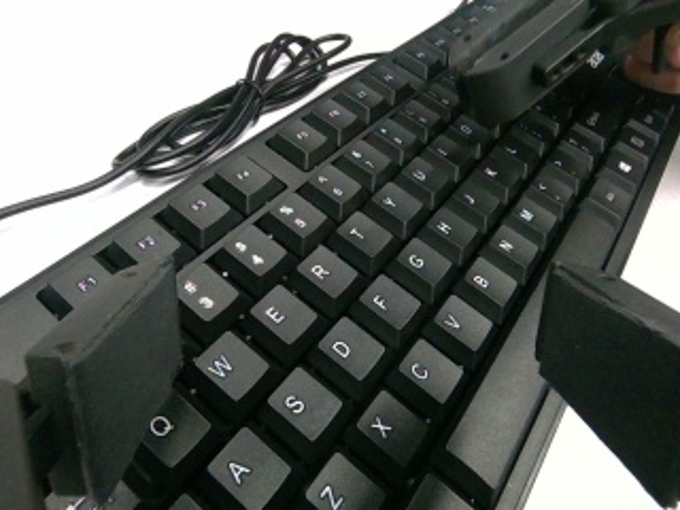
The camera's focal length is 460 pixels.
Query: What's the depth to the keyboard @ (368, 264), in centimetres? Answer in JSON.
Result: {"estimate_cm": 13.8}
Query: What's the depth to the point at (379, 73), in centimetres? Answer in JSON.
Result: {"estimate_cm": 19.6}
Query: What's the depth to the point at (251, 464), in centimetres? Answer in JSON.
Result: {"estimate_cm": 9.8}
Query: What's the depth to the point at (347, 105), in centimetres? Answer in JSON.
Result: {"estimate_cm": 18.1}
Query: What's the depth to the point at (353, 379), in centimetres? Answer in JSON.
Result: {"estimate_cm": 11.5}
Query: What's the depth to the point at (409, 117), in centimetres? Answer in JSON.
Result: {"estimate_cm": 18.3}
